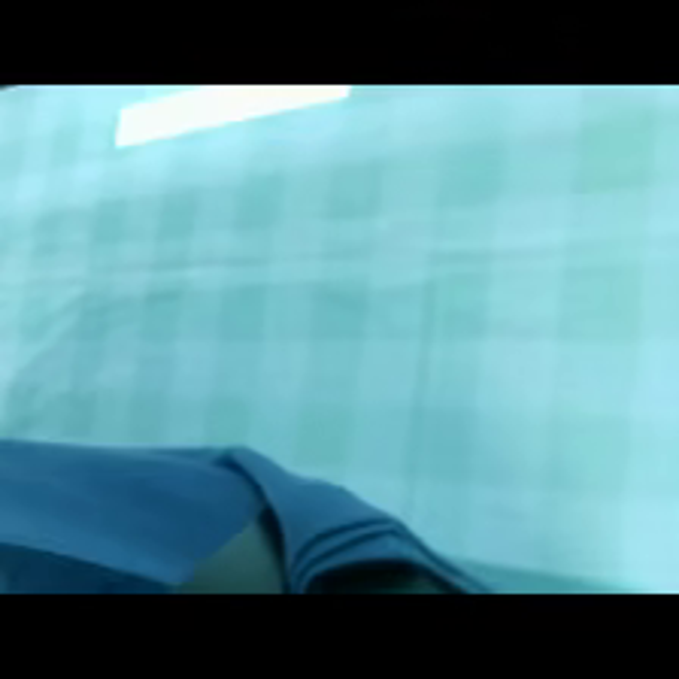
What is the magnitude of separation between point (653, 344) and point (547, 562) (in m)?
0.124

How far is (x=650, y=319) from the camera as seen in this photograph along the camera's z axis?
14.16 inches

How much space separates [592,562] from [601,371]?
0.321 ft

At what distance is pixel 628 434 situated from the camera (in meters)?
0.351

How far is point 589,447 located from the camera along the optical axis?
0.359 m

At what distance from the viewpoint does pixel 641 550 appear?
1.101ft

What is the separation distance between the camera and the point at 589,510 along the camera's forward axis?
1.154ft

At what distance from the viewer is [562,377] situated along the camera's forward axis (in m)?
0.375

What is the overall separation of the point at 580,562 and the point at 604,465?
0.050 meters

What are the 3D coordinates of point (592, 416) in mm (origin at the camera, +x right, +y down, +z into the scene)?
(155, 21, 362)

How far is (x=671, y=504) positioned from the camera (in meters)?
0.333

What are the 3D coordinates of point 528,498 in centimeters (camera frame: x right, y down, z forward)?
(12.5, 6.5, 37.0)

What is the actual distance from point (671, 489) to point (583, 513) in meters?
0.042

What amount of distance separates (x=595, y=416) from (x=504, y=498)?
0.064 m

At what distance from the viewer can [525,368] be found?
0.387m

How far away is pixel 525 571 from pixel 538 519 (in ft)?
0.090

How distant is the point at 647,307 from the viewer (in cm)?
36.2

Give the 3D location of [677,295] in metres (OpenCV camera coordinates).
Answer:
(0.195, -0.042, 0.357)
